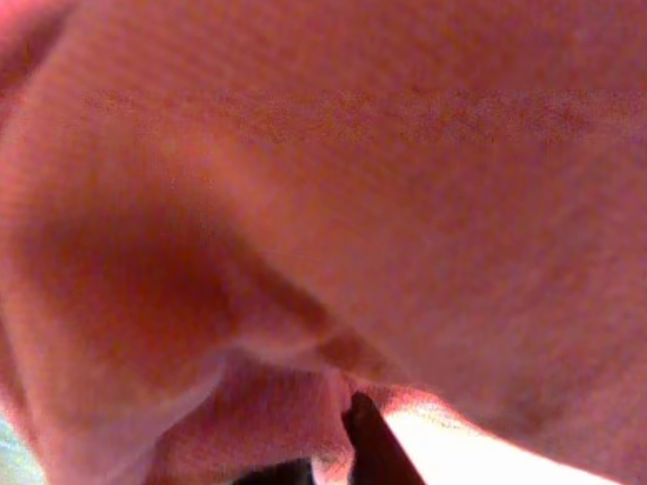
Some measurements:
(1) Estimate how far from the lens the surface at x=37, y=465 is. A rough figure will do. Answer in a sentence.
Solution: The surface at x=37, y=465 is at a depth of 4 in.
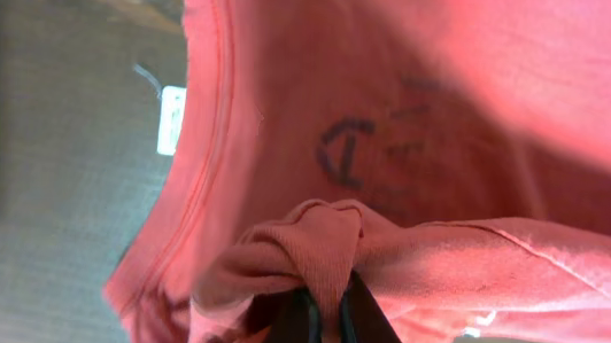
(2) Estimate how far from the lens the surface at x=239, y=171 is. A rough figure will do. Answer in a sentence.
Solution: The surface at x=239, y=171 is at a depth of 7 in.
